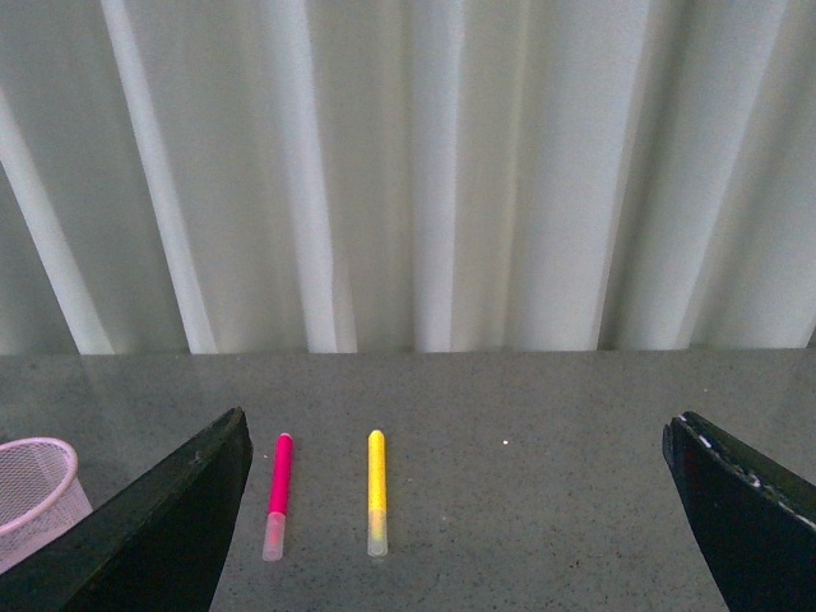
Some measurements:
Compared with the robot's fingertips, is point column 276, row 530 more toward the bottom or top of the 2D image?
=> Bottom.
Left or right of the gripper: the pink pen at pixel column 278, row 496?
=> Left.
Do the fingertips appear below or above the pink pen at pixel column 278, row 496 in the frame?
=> Above.
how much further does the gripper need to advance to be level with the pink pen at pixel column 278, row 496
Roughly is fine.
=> Around 22 centimeters.
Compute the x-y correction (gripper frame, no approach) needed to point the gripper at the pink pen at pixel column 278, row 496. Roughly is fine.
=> Left by 12 centimeters, down by 28 centimeters.
